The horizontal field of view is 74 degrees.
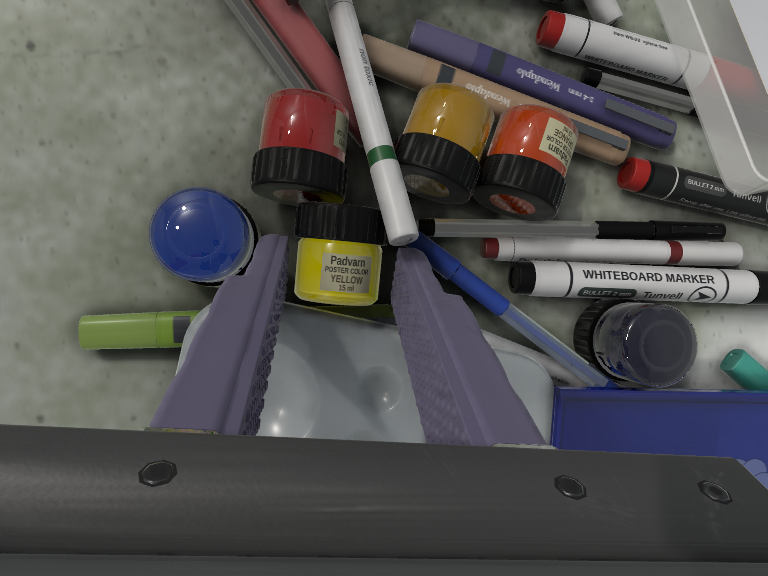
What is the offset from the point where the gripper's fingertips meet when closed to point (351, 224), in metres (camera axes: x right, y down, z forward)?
(0.005, -0.015, -0.022)

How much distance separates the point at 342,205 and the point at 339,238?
0.01 m

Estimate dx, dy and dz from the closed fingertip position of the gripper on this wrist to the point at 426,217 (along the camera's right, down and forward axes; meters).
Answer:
(0.036, -0.024, 0.019)

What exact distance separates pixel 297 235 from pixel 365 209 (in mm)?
29

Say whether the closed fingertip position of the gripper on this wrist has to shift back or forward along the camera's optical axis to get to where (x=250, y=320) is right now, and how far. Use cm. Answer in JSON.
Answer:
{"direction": "back", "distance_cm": 7.7}

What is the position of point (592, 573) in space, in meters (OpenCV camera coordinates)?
(0.025, 0.035, 0.062)

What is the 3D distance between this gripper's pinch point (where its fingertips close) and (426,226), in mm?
42

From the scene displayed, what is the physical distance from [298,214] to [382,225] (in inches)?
1.28

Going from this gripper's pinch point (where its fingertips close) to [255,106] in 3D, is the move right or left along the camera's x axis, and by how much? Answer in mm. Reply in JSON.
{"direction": "left", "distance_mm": 38}

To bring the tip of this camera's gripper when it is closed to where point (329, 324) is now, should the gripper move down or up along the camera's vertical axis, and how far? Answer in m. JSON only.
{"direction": "down", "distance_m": 0.022}

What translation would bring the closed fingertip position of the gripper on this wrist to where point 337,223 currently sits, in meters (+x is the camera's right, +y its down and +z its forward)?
(0.000, -0.016, -0.023)

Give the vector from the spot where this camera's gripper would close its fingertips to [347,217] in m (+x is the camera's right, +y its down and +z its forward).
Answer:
(0.004, -0.018, -0.023)

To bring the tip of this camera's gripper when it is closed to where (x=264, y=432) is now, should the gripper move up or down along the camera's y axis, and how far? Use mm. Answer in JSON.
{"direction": "down", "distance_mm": 67}

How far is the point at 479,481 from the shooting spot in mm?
74

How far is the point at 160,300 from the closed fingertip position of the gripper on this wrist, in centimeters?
7.7

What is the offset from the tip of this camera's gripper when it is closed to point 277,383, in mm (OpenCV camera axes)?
(-27, 48, 4)

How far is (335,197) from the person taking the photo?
0.20m

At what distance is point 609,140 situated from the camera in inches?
8.86

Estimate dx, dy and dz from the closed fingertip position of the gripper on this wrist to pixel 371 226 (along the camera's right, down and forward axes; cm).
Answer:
(1.3, -1.5, -1.9)

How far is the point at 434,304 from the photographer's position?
15.6 centimetres
